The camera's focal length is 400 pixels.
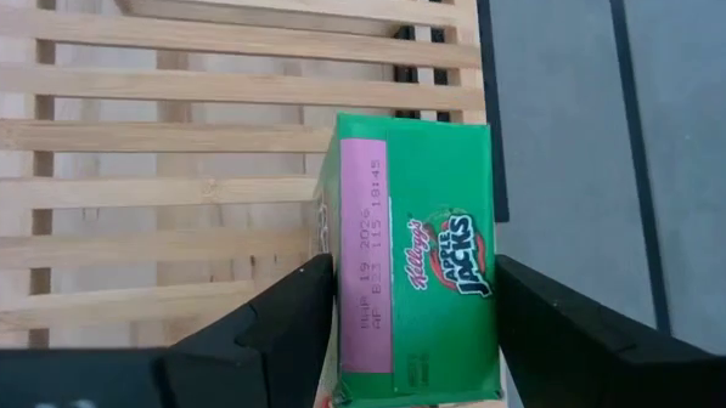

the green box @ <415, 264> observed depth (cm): 9.4
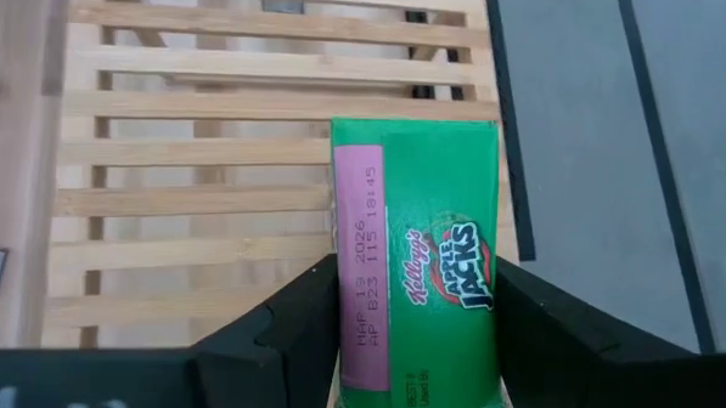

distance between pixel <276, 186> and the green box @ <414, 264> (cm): 13.9
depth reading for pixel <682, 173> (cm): 145.1
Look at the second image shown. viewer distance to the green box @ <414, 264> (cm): 9.0
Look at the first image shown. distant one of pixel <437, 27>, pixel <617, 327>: pixel <437, 27>
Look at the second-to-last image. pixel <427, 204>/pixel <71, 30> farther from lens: pixel <71, 30>
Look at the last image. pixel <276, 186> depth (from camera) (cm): 21.4
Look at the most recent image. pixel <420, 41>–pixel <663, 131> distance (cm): 166.6
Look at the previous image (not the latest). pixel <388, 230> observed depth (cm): 9.4
